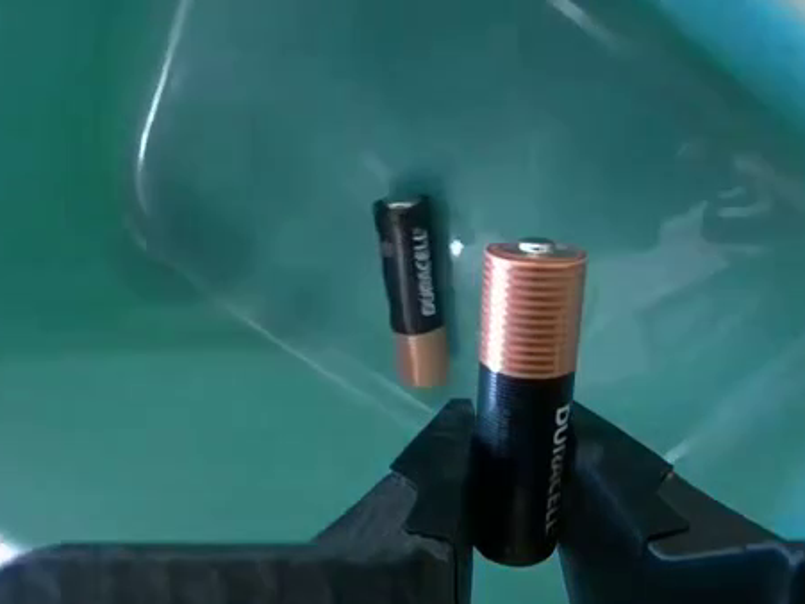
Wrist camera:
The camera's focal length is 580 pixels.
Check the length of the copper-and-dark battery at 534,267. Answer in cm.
around 4.7 cm
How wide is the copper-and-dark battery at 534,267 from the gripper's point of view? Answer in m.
I'd say 0.013 m.
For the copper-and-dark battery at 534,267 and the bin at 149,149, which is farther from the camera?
The more distant is the bin.
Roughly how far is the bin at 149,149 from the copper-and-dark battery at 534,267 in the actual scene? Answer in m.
They're about 0.132 m apart.
